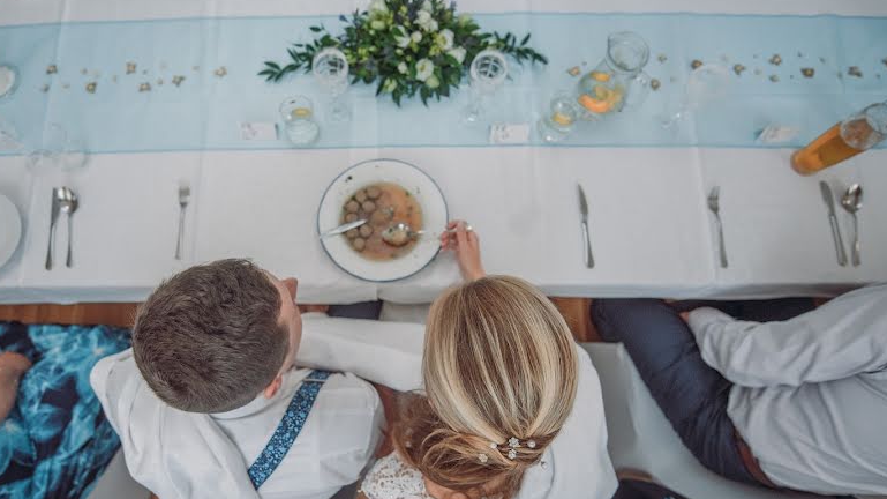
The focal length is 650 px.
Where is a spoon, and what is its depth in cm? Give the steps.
Pixel: (852, 208)
Opposite edges: (852, 183), (856, 266)
Span in pixels = sqrt((856 - 852)^2 + (266 - 183)^2) = 83 px
True span ≈ 18.9 cm
Depth = focal length * true span / span in pixels = 650 * 18.9 / 83 = 148.0 cm
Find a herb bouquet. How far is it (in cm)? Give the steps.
Pixel: (406, 45)
Opposite edges: (265, 64), (545, 57)
Span in pixels = sqrt((545 - 265)^2 + (64 - 57)^2) = 280 px
True span ≈ 66.0 cm
Depth = focal length * true span / span in pixels = 650 * 66.0 / 280 = 153.2 cm
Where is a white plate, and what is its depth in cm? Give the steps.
Pixel: (370, 177)
Opposite edges: (321, 239), (444, 200)
Span in pixels = sqrt((444 - 321)^2 + (239 - 200)^2) = 129 px
True span ≈ 29.7 cm
Depth = focal length * true span / span in pixels = 650 * 29.7 / 129 = 149.7 cm
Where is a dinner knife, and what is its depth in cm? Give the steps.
Pixel: (833, 222)
Opposite edges: (822, 180), (843, 266)
Span in pixels = sqrt((843 - 822)^2 + (266 - 180)^2) = 89 px
True span ≈ 20.2 cm
Depth = focal length * true span / span in pixels = 650 * 20.2 / 89 = 147.5 cm
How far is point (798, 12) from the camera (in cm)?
163.0
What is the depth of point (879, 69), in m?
1.59
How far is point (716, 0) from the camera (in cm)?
164.1
